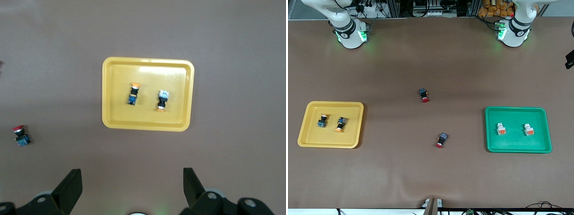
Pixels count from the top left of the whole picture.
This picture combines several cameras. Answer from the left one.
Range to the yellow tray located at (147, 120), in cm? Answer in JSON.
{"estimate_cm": 68}

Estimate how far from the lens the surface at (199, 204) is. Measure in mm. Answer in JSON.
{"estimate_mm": 99}

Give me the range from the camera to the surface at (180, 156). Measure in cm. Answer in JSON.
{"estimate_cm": 70}

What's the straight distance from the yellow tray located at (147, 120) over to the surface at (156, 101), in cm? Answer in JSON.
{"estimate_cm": 8}

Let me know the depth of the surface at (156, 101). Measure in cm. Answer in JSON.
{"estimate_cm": 67}

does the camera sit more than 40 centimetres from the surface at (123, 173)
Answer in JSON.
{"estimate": true}

